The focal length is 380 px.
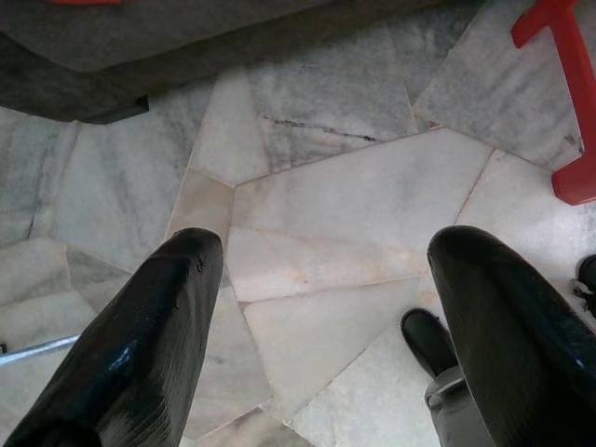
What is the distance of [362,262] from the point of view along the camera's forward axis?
2.255 feet

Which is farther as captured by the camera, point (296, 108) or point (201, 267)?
point (296, 108)

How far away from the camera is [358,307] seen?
68.4 cm

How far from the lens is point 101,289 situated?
2.660ft

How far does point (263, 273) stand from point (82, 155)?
0.498m

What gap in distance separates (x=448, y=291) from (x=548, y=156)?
674mm

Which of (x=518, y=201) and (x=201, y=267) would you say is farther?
(x=518, y=201)

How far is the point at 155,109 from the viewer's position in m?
0.797

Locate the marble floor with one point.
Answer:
(345, 205)

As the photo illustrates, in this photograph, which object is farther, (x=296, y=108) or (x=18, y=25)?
(x=296, y=108)

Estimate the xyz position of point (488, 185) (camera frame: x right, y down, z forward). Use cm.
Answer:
(32.1, -5.8, 65.3)

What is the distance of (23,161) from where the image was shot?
2.866 ft

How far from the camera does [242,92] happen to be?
0.753m

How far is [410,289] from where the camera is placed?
66.7 cm

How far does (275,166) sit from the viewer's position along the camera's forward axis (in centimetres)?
73.3

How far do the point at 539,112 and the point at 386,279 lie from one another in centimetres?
38.9

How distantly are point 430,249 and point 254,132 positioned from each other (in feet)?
2.221

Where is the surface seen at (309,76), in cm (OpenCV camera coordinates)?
(1.3, -27.4, 72.5)
